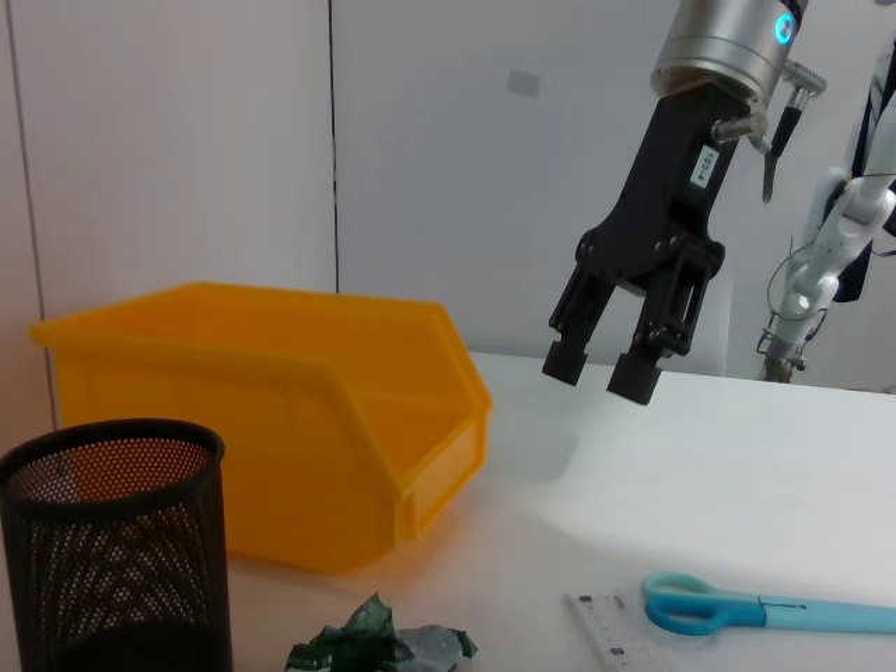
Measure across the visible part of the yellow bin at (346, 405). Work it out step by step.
True size ≈ 23.5 cm
Edges: (62, 409), (484, 447)
Size in the image = √((484 − 62)² + (447 − 409)²) = 424 px
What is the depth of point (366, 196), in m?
0.883
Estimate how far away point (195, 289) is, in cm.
56.3
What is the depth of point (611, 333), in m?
0.839
